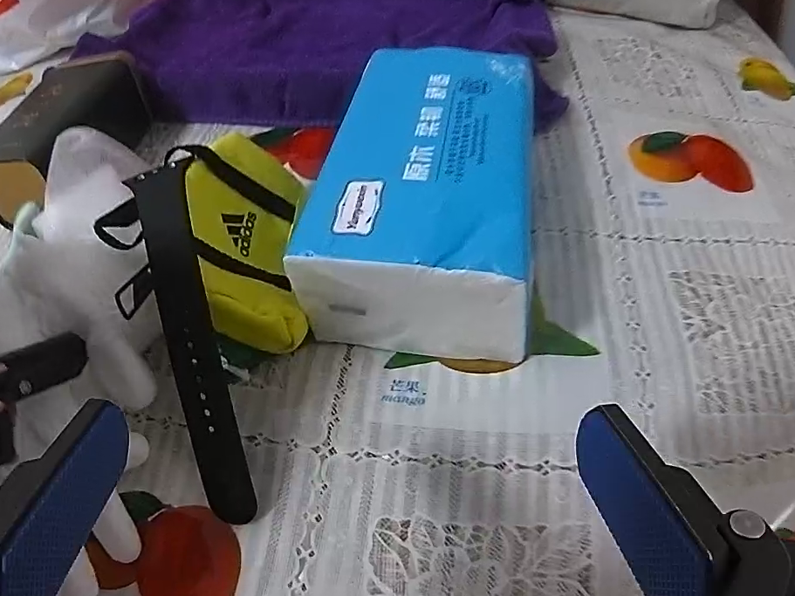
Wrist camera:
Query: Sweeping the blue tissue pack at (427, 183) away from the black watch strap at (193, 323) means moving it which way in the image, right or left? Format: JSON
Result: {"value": "right"}
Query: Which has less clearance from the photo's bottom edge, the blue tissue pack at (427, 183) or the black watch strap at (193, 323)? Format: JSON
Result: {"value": "the black watch strap"}
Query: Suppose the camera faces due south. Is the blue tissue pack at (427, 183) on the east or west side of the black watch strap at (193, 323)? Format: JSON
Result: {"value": "west"}
